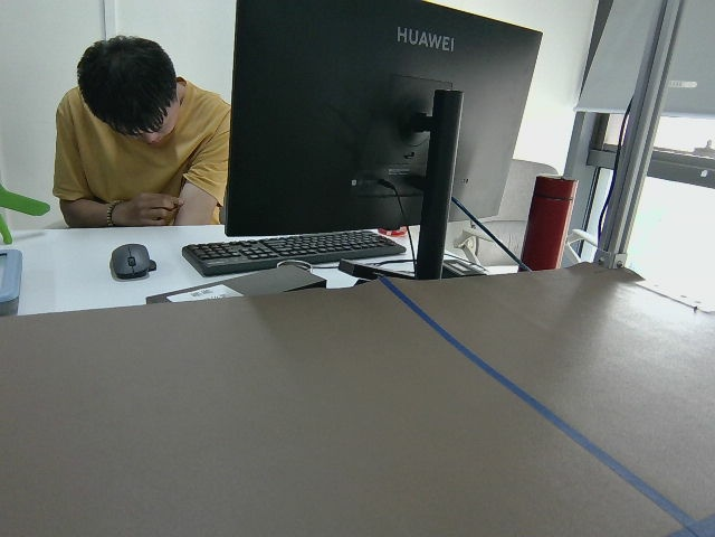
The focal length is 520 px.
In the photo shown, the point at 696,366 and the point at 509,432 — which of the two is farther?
the point at 696,366

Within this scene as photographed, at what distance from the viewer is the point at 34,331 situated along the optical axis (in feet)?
1.491

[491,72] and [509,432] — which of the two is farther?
[491,72]

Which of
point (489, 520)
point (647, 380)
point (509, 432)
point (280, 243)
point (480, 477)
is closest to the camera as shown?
point (489, 520)

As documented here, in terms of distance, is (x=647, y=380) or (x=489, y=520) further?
(x=647, y=380)

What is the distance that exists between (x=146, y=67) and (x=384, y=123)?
0.648 m

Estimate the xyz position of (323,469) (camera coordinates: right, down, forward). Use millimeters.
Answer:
(-21, 125, 319)

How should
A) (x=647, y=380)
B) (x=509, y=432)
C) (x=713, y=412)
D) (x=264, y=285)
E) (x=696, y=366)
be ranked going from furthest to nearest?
(x=264, y=285)
(x=696, y=366)
(x=647, y=380)
(x=713, y=412)
(x=509, y=432)

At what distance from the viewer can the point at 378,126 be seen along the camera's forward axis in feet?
2.273

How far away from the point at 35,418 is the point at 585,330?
0.514 meters

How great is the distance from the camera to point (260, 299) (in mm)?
572

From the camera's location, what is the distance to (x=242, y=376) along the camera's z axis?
415 millimetres

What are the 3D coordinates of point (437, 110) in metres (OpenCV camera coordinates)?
(0.105, -0.205, 0.677)

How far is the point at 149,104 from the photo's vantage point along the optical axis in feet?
3.591

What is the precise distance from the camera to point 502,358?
484 mm

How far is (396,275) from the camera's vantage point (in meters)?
0.793

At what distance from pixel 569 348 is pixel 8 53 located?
6.882 ft

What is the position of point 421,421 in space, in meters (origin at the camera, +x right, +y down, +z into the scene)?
(0.047, 0.113, 0.377)

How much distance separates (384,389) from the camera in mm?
413

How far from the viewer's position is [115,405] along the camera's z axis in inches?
14.29

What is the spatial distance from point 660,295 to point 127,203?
1.131m

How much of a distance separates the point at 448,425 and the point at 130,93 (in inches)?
39.37

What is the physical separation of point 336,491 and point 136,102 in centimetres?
101.8
